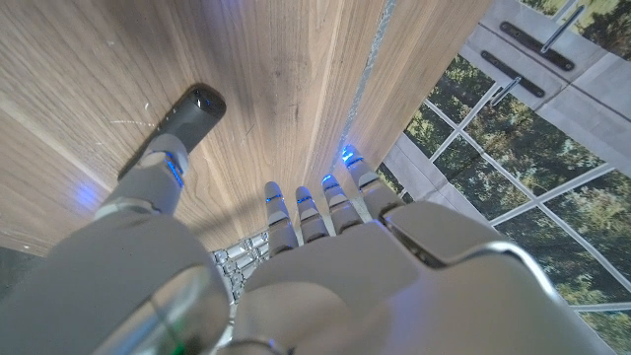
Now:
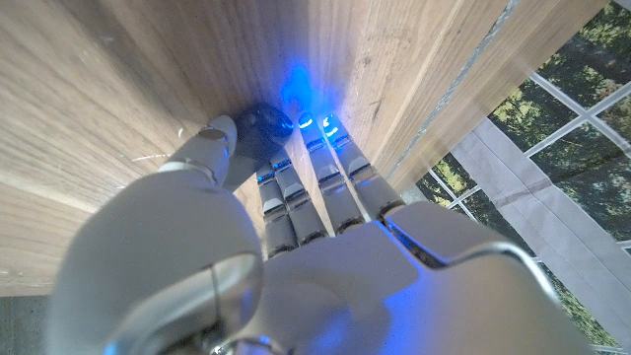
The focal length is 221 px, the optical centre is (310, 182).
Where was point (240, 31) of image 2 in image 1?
[187, 46]
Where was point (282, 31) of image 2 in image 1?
[214, 48]
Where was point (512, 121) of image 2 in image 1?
[419, 135]
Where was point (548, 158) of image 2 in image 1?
[443, 162]
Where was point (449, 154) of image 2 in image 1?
[382, 163]
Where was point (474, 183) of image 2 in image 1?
[402, 187]
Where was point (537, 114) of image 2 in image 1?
[432, 129]
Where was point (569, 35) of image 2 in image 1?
[438, 73]
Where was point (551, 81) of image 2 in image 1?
[436, 105]
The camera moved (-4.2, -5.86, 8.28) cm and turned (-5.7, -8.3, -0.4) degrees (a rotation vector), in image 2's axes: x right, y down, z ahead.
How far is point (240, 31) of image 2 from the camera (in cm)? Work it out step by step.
Same point in image 1: (187, 46)
Lens distortion: small, but non-square pixels can throw off triangulation
Estimated depth ~ 10.2 cm
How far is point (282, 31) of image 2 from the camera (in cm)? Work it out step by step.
Same point in image 1: (214, 48)
Lens distortion: small, but non-square pixels can throw off triangulation
Estimated depth ~ 11.2 cm
